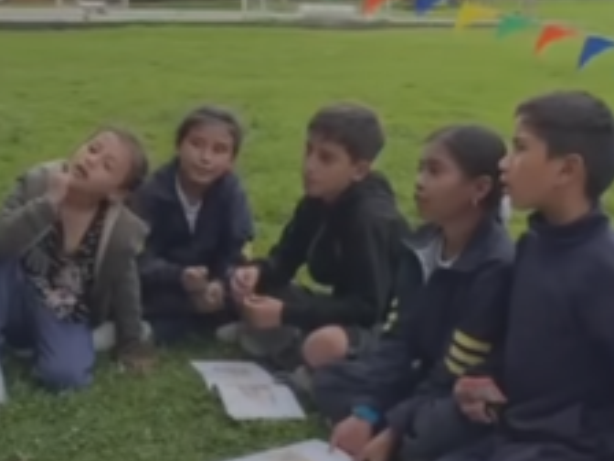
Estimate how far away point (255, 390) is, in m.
2.783
